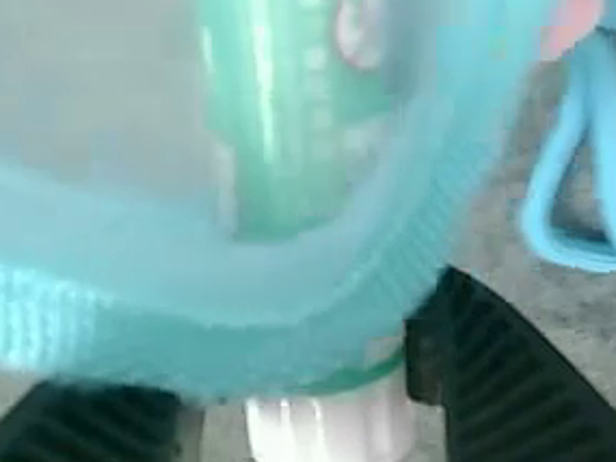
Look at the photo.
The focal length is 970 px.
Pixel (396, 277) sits 11.1cm from the camera.
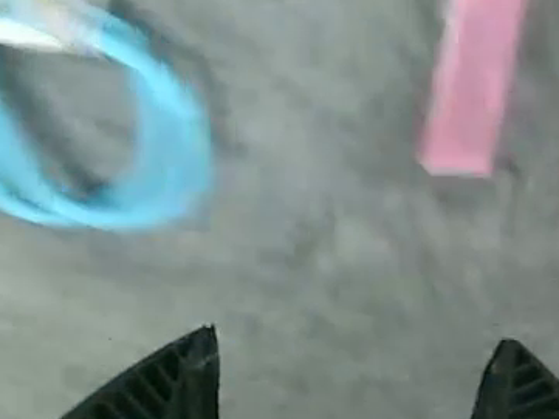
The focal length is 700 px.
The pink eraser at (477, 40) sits 17.1cm from the camera.
